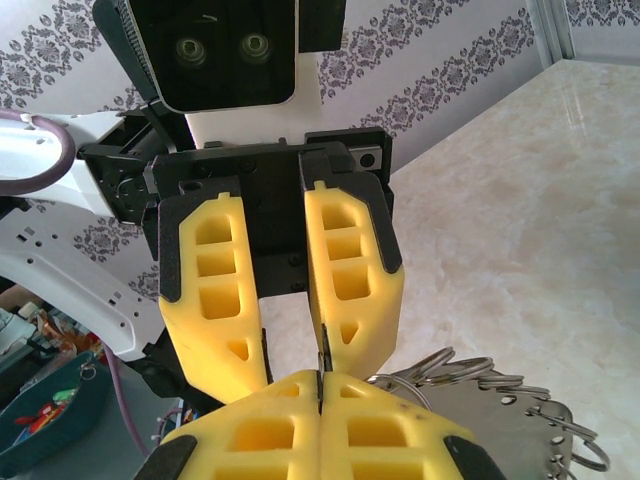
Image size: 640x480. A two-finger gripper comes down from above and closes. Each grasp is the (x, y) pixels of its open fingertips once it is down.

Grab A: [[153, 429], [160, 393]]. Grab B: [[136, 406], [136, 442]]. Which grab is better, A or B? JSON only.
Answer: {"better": "B", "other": "misses"}

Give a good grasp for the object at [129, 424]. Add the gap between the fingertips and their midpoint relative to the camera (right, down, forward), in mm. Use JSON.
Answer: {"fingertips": [[114, 437], [148, 413]], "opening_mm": 52, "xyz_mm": [-222, 213, 457]}

